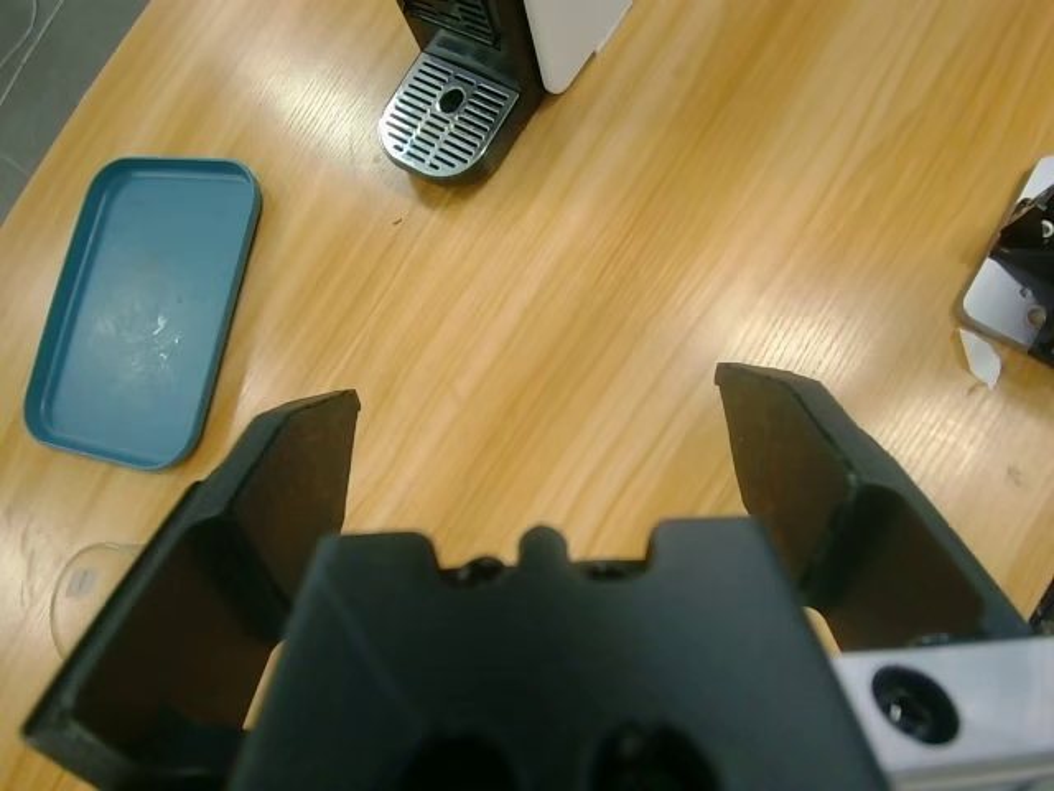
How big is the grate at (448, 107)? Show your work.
Physical size: about 7.5 cm
Opposite edges: (412, 169), (470, 72)
Size in pixels = sqrt((470 - 412)^2 + (169 - 72)^2) = 113 px
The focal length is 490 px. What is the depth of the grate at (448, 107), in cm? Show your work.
Depth = focal length * physical size / size in pixels = 490 * 7.5 / 113 = 32.5 cm
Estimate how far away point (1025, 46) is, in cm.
27.9
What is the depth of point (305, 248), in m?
0.358
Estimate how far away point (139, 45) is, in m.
0.422
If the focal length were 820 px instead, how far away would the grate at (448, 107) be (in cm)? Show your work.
Depth = focal length * physical size / size in pixels = 820 * 7.5 / 113 = 54.4 cm
